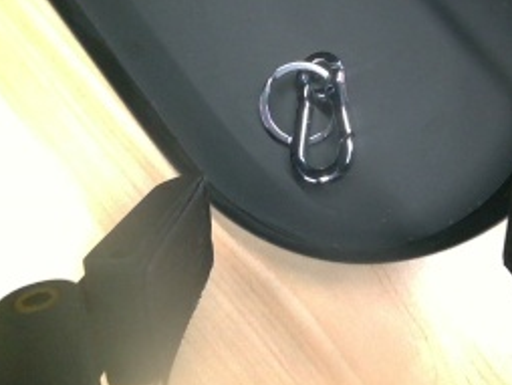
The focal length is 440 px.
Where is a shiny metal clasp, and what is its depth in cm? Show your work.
Position in the image: (321, 87)
Edges: (297, 62), (315, 182)
Size in pixels = √((315 − 297)² + (182 − 62)²) = 121 px
True size ≈ 4.6 cm
Distance from the camera = focal length × true size ÷ size in pixels = 440 × 4.6 ÷ 121 = 16.7 cm
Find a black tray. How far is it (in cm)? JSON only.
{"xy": [454, 17], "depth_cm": 17.1}
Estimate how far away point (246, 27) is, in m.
0.17
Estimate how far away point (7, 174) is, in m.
0.16
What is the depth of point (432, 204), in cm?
16.6
